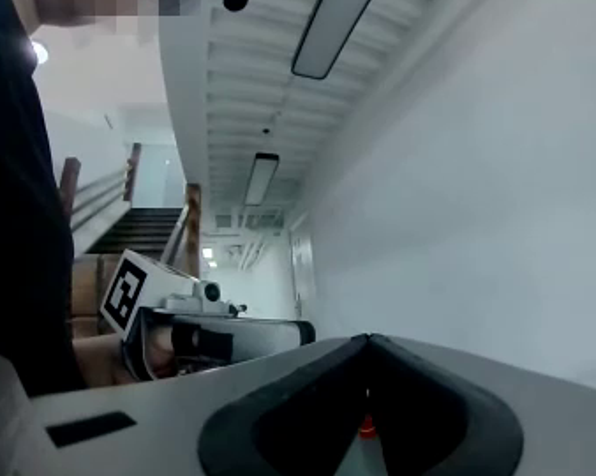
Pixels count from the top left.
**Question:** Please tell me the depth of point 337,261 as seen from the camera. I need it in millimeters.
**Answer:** 2332 mm

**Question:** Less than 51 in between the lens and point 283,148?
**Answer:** nope

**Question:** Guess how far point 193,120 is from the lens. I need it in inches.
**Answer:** 69.4 in

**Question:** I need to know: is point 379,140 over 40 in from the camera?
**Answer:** yep

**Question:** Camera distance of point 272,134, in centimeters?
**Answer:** 236.5 cm

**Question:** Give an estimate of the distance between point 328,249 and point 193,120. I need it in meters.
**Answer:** 1.570 m

